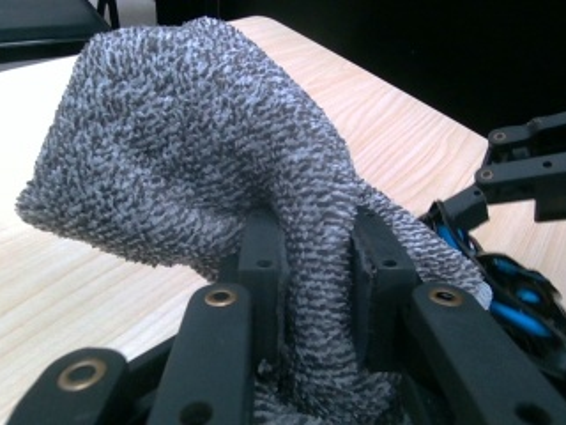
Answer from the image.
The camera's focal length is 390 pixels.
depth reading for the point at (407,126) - 444 millimeters
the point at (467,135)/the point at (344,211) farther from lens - the point at (467,135)
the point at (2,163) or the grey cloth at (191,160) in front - the grey cloth at (191,160)
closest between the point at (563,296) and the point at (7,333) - the point at (7,333)
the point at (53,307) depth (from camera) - 214 millimeters
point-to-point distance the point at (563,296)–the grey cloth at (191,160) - 343 millimeters
